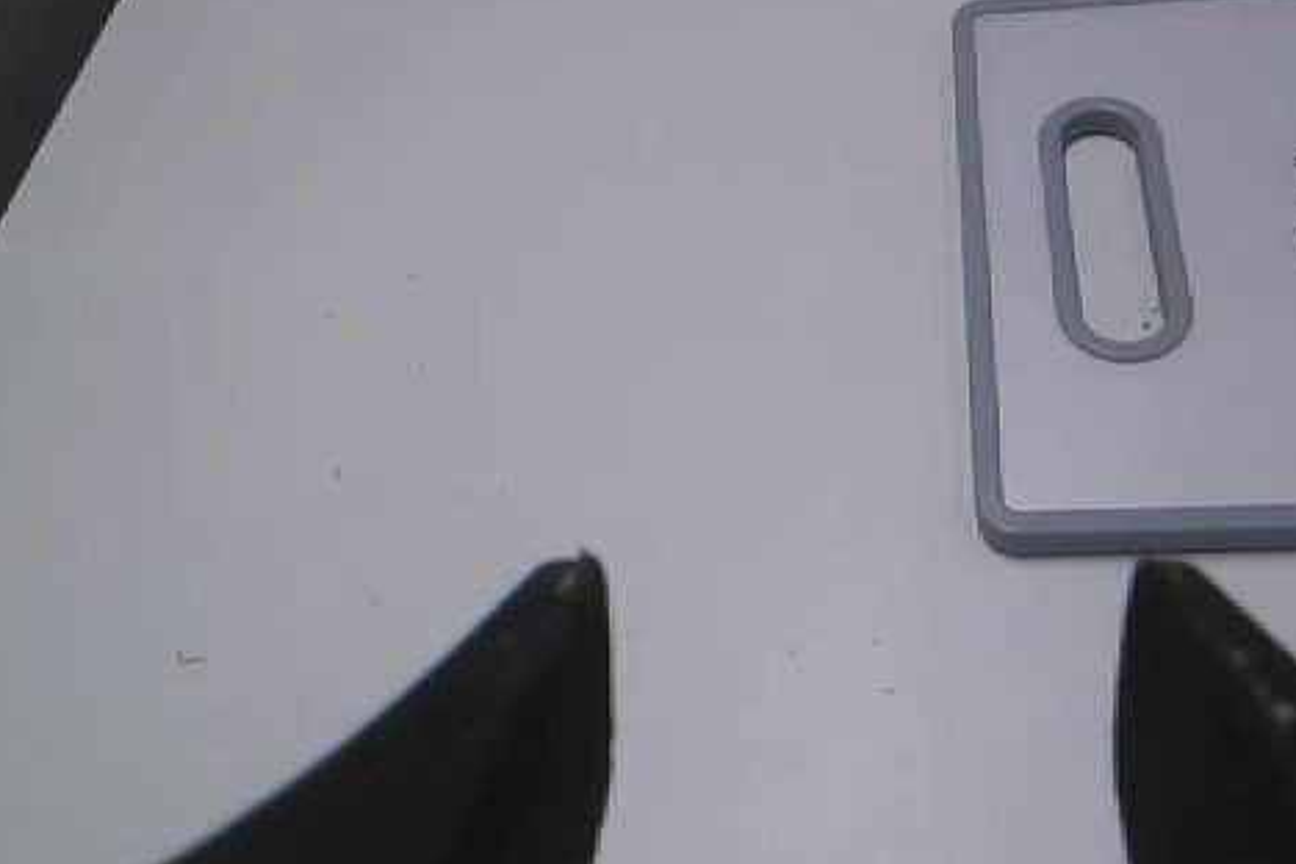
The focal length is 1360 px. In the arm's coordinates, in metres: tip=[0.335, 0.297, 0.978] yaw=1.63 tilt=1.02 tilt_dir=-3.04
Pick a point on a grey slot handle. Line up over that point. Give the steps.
Grey slot handle: at (1095, 117)
Spot straight below the gripper: below the image
Offset right in the image ~ 0.068 m
Offset up in the image ~ 0.285 m
Image right, in the arm's axes = (cos(yaw), sin(yaw)) = (cos(1.63), sin(1.63)) = (-0.059, 0.998)
Image up, in the arm's axes = (-sin(yaw), cos(yaw)) = (-0.998, -0.059)
Move = offset right * image right + offset up * image up = 0.068 * (-0.059, 0.998) + 0.285 * (-0.998, -0.059) = (-0.288, 0.051) m
New position = tip + move = (0.335, 0.297) + (-0.288, 0.051) = (0.047, 0.348) m
Distance to move = sqrt((-0.288)**2 + 0.051**2) = 0.292 m
Already lined up (within 0.02 m)? 0.292 >= 0.02, so no
